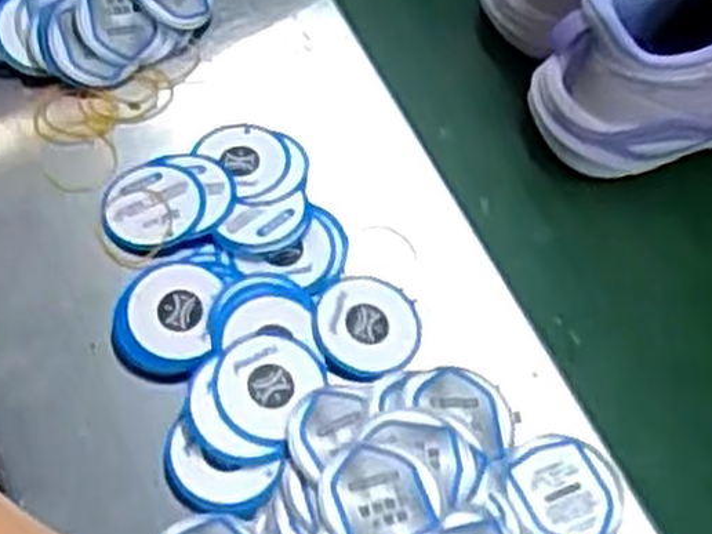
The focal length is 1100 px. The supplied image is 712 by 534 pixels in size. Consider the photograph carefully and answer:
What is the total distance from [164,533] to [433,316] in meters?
0.151

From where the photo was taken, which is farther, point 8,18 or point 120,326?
point 8,18

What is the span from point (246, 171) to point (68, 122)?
96mm

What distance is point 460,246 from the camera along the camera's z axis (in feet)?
1.747

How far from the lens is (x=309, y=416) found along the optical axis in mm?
460

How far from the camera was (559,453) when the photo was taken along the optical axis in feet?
1.549

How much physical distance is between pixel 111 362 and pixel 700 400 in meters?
0.267

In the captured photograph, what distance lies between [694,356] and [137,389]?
0.258 meters

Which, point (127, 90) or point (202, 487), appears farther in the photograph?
point (127, 90)

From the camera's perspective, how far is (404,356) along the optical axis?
1.596ft

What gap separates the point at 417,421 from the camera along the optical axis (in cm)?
46.8

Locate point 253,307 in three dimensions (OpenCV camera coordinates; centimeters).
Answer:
(-4.5, 1.7, 48.2)

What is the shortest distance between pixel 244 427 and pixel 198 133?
0.156m

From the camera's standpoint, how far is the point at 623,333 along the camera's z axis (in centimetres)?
54.2

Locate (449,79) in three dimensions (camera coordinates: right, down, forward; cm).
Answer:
(5.1, -10.3, 60.6)

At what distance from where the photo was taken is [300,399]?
1.524 ft

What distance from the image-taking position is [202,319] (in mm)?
478

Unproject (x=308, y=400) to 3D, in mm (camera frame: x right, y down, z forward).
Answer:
(-20, 55, 464)

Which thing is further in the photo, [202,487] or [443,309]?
[443,309]

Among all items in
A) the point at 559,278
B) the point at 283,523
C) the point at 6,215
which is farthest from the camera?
the point at 559,278

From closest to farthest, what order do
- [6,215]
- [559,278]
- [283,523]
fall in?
[283,523] < [6,215] < [559,278]

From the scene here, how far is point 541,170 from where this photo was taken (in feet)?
1.912

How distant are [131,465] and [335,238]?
0.455ft
